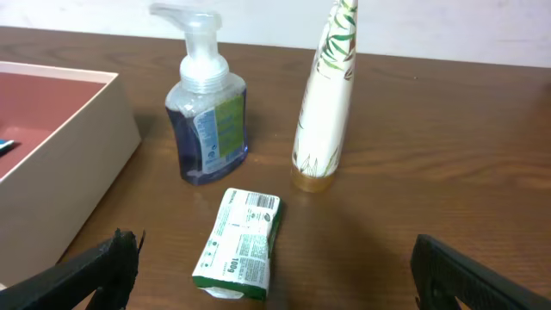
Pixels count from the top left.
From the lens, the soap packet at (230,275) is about 19.9 cm away.
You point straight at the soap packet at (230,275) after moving 3.1 cm left and 9.1 cm down.
